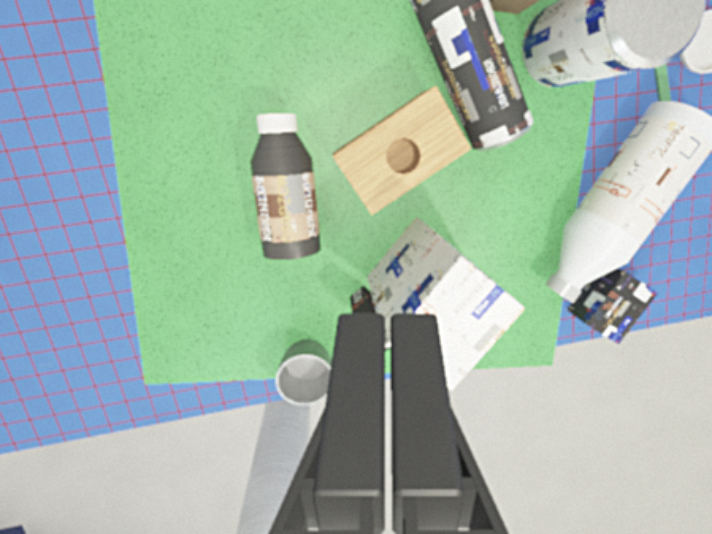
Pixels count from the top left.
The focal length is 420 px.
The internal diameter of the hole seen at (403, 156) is 2.7 centimetres.
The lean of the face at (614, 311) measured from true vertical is 90 deg.
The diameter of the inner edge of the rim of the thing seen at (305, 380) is 4.8 centimetres.
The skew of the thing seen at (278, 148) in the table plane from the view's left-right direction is 86 deg.
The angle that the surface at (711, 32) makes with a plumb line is 89 deg.
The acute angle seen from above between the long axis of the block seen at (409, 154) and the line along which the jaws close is 33 deg.
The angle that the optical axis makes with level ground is 72 deg.
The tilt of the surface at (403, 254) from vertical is 0 deg.
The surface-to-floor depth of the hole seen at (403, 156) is 2.9 centimetres.
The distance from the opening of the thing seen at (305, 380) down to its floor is 3.5 centimetres.
